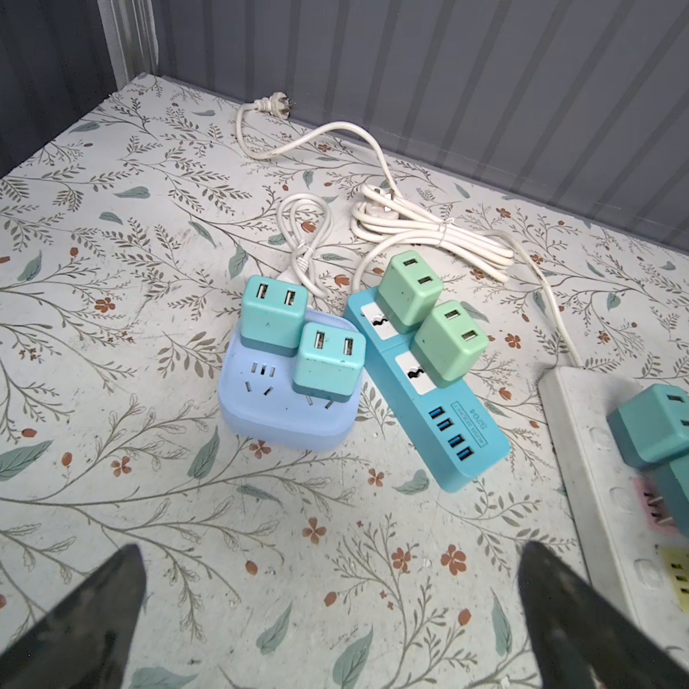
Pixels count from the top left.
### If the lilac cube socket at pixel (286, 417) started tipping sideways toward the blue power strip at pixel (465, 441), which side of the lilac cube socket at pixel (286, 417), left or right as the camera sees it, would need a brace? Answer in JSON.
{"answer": "right"}

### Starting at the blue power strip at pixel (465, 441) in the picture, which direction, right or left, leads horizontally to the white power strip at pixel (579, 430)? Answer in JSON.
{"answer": "right"}

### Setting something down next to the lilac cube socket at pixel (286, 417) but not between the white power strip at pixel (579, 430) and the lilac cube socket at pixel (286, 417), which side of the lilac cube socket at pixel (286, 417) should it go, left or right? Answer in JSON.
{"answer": "left"}

